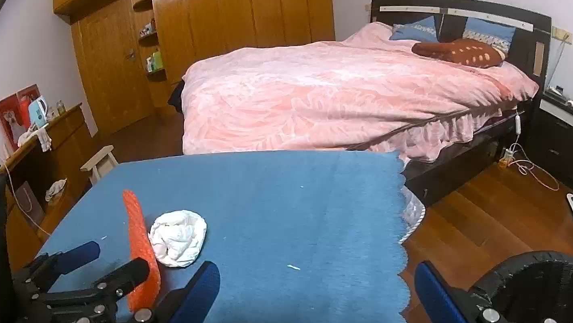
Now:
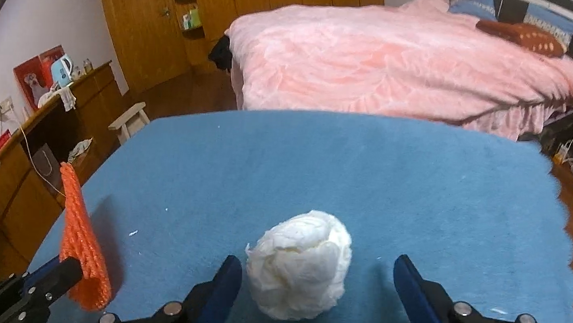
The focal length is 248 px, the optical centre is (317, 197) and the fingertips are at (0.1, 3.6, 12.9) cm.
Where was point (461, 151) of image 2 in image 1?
[311, 168]
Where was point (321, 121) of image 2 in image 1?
[221, 161]
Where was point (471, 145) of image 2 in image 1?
[322, 163]
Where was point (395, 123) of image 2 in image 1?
[271, 156]
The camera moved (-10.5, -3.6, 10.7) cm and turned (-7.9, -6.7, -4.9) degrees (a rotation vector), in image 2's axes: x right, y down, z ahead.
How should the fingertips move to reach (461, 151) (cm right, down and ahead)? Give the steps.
In image 1: (311, 168)
Lens distortion: too large to triangulate
Depth by eye ≈ 20.8 cm
Right of the camera ≈ 14.0 cm
Down from the camera ≈ -4.5 cm
From the fingertips = (right, down, depth) − fingertips = (14.0, -4.5, 20.8) − (0.1, 3.6, 12.9) = (13.9, -8.1, 7.9) cm
Would the fingertips close on that exact spot? no
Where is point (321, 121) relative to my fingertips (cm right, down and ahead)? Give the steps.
In image 1: (221, 161)
Lens distortion: too large to triangulate
Depth by eye ≈ 26.5 cm
Right of the camera ≈ 0.5 cm
Down from the camera ≈ -8.4 cm
From the fingertips = (right, down, depth) − fingertips = (0.5, -8.4, 26.5) − (0.1, 3.6, 12.9) = (0.4, -12.0, 13.6) cm
Would the fingertips close on that exact spot? no
